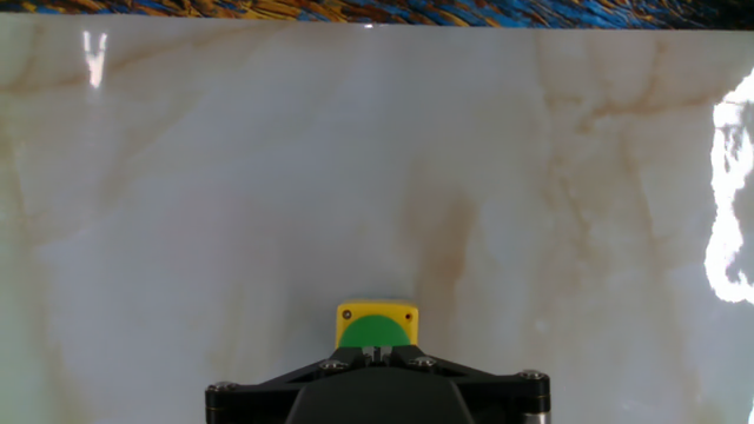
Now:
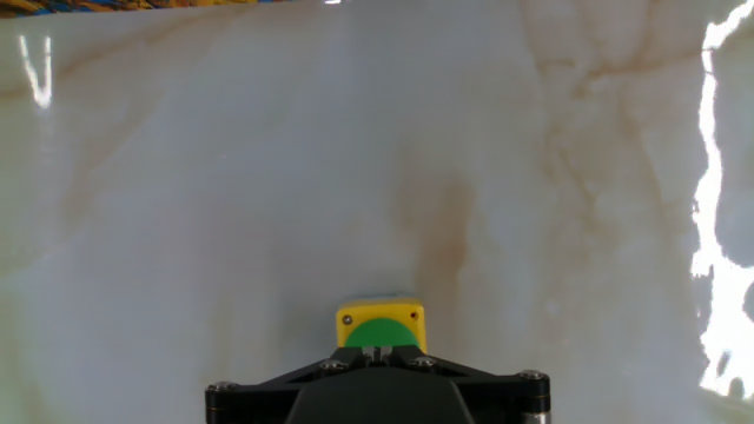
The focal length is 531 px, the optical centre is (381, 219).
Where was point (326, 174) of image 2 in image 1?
[342, 181]
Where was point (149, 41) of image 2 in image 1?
[195, 46]
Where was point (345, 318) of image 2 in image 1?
[345, 313]
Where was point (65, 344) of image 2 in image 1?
[87, 312]
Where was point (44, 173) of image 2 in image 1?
[88, 155]
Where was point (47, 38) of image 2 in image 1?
[104, 35]
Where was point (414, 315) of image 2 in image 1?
[408, 316]
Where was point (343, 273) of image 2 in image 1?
[348, 273]
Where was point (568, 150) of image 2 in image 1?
[569, 180]
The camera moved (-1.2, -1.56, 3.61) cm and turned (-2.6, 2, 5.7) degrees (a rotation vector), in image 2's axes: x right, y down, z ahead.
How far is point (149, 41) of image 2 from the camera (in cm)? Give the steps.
In image 1: (195, 46)
Lens distortion: small
Without the rotation = (195, 46) rotated by (2.6, -2, -5.7) degrees = (153, 37)
Disparity in x = 153 - 149 = 4 px, too small to triangulate
Depth by eye ≈ 47.3 cm
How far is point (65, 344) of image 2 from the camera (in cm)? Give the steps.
In image 1: (87, 312)
Lens distortion: small
Without the rotation = (87, 312) rotated by (2.6, -2, -5.7) degrees = (75, 319)
Disparity in y = 319 - 344 = -25 px
Pixels from centre = 319 - 219 = 100 px
Depth = (focal length × move down - pixels from centre × move ahead) / disparity = (531 × (-1.56) - 100 × 3.61) / (-25) = (-828.36 - 361) / (-25) = -1189.36 / (-25) = 47.6 cm
